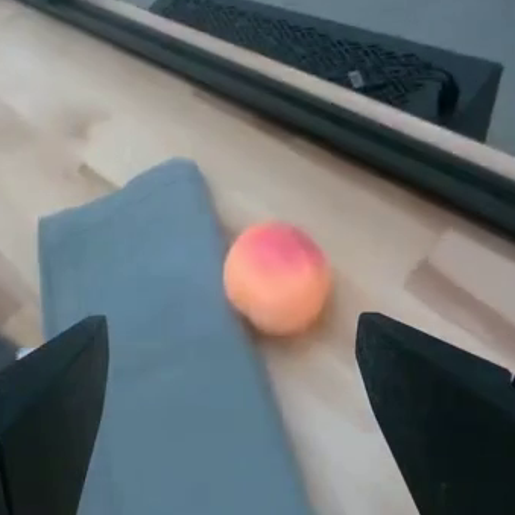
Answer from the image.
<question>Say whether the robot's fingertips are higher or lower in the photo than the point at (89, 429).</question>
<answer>The robot's fingertips are higher in the photo.</answer>
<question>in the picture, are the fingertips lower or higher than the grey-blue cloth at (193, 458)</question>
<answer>In the picture, the fingertips appear higher than the grey-blue cloth at (193, 458).</answer>
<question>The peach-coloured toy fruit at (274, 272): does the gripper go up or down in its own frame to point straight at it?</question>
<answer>The gripper should go down.</answer>
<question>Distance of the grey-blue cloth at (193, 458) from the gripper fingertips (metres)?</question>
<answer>Close to 0.142m.</answer>
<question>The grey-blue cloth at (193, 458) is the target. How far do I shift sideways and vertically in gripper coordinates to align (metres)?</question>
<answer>Move 0.008m to the left and 0.115m down.</answer>
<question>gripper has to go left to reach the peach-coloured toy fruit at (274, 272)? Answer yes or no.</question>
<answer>No.</answer>
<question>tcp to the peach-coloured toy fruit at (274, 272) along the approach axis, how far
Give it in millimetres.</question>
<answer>Still 112mm.</answer>
